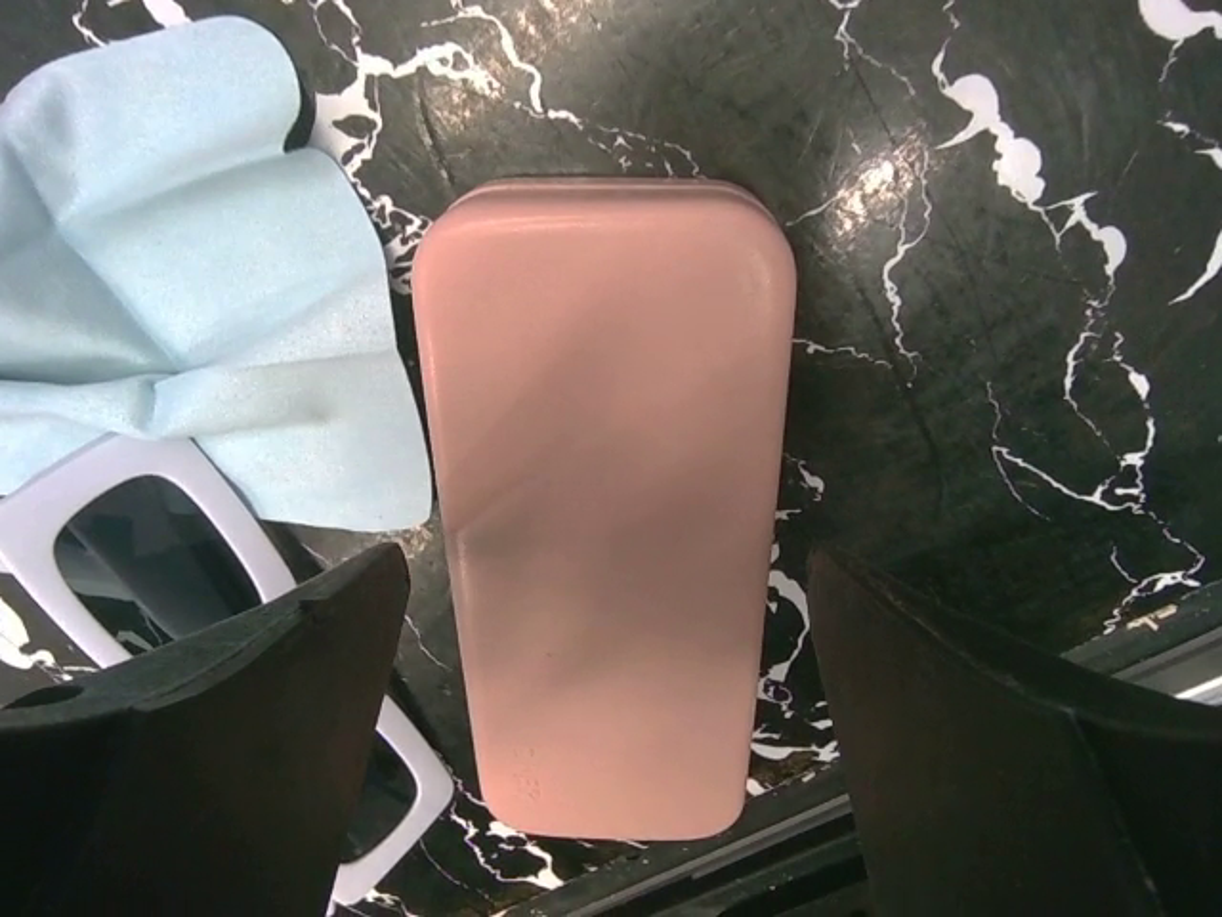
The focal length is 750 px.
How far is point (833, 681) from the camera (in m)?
0.132
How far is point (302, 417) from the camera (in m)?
0.172
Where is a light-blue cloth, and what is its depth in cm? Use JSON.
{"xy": [193, 268], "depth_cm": 15.9}
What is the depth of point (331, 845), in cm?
11.0
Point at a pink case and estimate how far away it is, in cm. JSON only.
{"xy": [604, 323], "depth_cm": 13.3}
